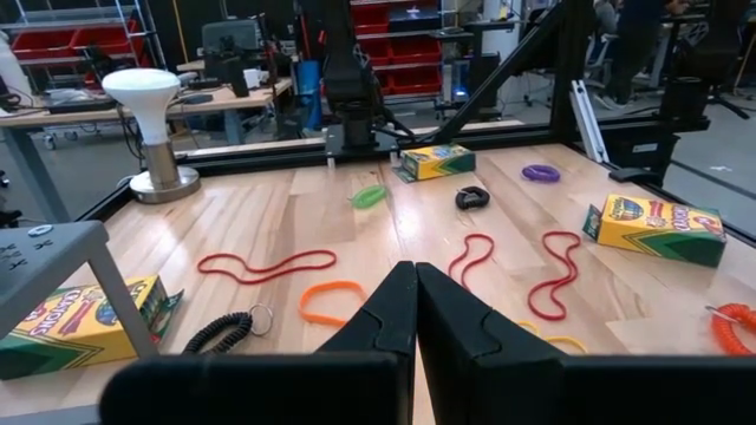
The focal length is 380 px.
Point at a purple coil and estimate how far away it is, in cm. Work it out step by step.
Pixel: (539, 172)
Edge pixels: (522, 170), (558, 175)
Apparent size = sqrt((558 - 522)**2 + (175 - 170)**2) = 36 px
Real size ~ 4.9 cm
Depth = focal length * real size / apparent size = 380 * 4.9 / 36 = 51.7 cm
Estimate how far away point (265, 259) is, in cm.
40.6
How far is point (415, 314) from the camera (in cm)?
7.6
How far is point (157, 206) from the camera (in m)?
0.556
